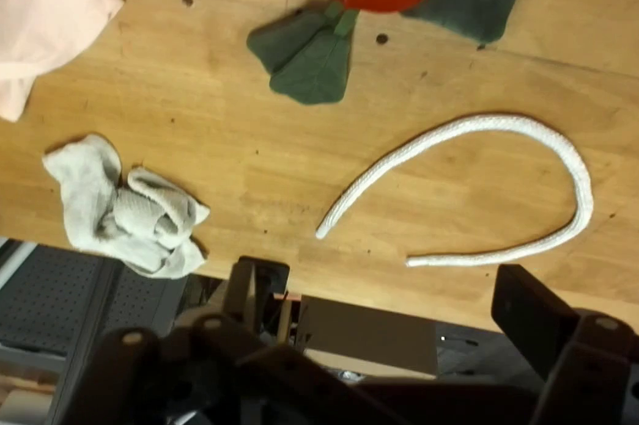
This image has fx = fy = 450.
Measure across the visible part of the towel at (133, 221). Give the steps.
Actual span ≈ 24.6 cm
Opposite edges: (43, 162), (200, 265)
Span in pixels = √((200 − 43)² + (265 − 162)²) = 188 px
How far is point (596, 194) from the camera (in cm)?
45.5
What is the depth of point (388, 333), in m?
1.122
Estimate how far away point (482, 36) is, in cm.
33.1
